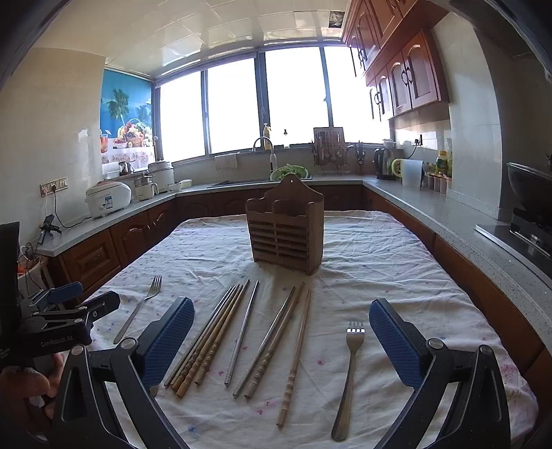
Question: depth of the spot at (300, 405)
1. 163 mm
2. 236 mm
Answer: 1

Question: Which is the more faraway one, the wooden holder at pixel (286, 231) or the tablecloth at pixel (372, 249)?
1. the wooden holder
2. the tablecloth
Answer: 2

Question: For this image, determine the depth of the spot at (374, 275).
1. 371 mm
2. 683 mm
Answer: 1

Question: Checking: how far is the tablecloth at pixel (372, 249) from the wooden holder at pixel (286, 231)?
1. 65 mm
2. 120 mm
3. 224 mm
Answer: 3

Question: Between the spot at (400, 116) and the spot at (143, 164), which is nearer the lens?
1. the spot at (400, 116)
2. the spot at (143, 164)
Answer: 1

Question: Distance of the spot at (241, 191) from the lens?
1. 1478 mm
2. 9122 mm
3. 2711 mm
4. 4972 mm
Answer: 1

